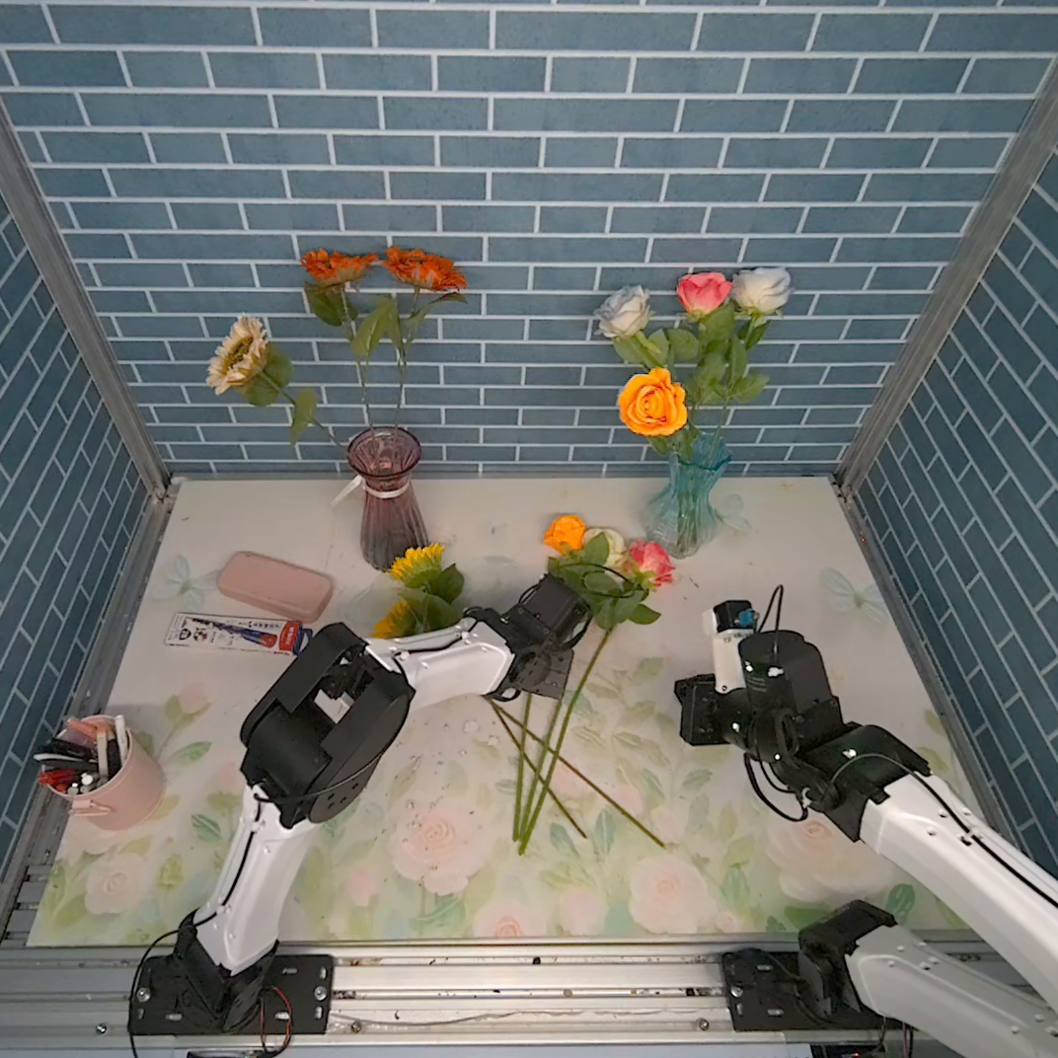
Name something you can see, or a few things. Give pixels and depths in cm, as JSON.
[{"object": "orange yellow rose", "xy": [650, 403], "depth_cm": 82.7}, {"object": "pink rose tall", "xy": [706, 293], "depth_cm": 95.2}, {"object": "beige gerbera flower", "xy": [243, 362], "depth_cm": 76.6}, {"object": "pink rose small", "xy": [649, 566], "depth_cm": 106.7}, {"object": "blue glass vase", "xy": [683, 516], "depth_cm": 108.3}, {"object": "purple glass vase", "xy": [387, 456], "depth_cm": 101.1}]
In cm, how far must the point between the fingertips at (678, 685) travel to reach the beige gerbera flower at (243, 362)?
60.1
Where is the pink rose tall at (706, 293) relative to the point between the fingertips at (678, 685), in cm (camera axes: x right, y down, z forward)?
6.7, -49.1, 11.3
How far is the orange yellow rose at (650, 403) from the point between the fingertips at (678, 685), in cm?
32.6
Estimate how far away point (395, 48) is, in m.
0.78
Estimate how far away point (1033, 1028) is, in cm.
50.3
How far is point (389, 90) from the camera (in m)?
0.81
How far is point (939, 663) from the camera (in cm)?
105.8
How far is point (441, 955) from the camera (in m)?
0.79
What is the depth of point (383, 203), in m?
0.91
